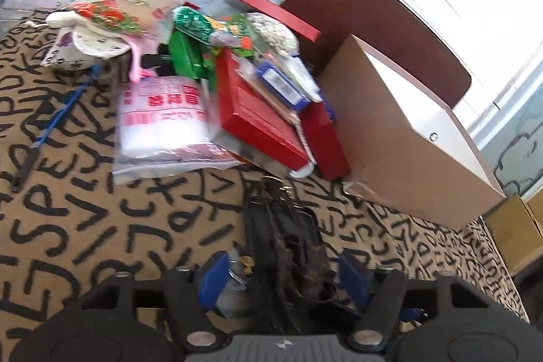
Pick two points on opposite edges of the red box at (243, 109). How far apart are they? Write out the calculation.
Real size ≈ 12.1 cm
Edge pixels: (216, 76), (291, 169)
Size in pixels = √((291 - 216)² + (169 - 76)²) = 119 px
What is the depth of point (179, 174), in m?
0.22
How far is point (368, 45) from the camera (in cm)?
43.5
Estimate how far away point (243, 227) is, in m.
0.23
